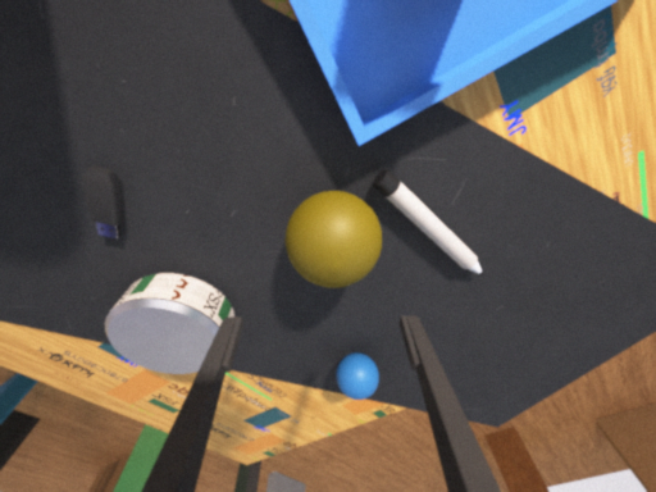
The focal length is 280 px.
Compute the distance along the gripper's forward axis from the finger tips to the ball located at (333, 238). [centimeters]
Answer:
3.7 centimeters.
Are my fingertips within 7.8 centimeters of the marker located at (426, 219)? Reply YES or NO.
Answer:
NO.
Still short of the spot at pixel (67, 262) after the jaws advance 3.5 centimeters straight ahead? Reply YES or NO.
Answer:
YES.
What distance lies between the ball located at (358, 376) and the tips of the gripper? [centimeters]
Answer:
15.4 centimeters.
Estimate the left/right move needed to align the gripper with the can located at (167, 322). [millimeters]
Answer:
107 millimeters left.
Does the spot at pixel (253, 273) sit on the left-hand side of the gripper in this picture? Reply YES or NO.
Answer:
YES.
